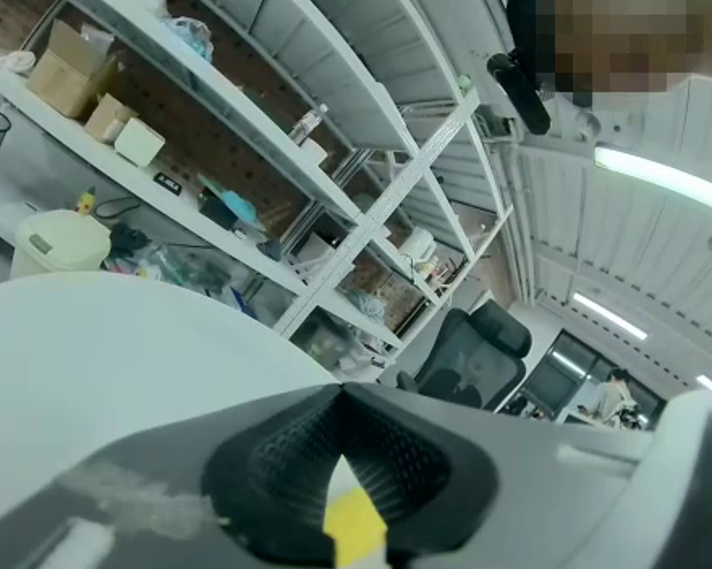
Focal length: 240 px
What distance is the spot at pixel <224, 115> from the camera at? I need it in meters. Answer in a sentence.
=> In camera coordinates, the spot at pixel <224, 115> has a depth of 1.09 meters.
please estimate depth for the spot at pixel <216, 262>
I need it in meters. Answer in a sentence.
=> The spot at pixel <216, 262> is at a depth of 1.42 meters.
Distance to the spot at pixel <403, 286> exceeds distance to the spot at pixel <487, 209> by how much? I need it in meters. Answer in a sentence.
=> Relative to the camera, the spot at pixel <403, 286> is deeper than the spot at pixel <487, 209> by 0.82 meters.
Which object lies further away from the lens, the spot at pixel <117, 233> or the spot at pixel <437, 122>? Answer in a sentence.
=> Of the spot at pixel <117, 233> and the spot at pixel <437, 122>, the one sitting further away is the spot at pixel <437, 122>.
